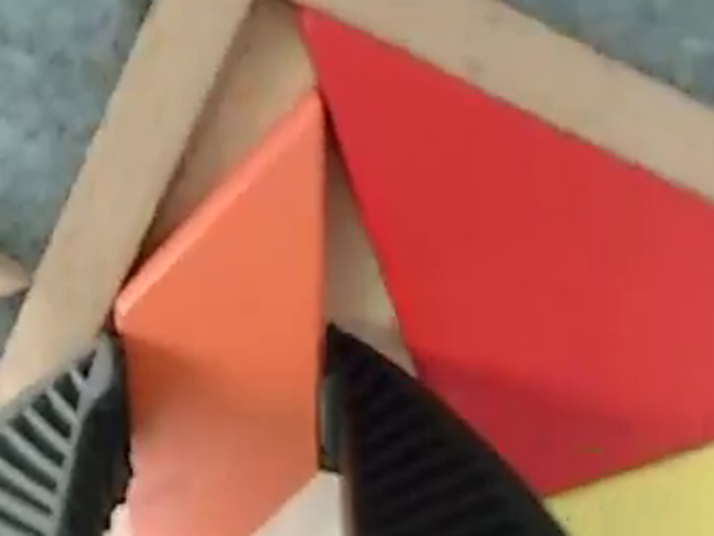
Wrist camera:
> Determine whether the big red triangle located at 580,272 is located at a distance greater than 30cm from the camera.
No.
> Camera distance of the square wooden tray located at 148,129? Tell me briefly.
Looks like 11.5cm.
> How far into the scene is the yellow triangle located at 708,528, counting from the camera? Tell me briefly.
Roughly 14.6cm.
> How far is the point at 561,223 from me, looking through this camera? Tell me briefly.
It's roughly 12.6cm from the lens.
